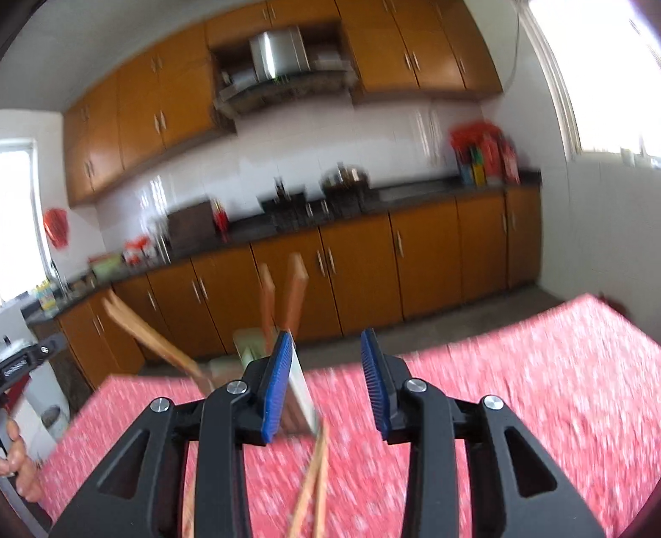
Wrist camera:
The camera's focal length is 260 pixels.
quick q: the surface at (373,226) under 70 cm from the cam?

No

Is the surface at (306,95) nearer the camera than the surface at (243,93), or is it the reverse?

surface at (243,93)

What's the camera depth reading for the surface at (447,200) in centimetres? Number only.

130

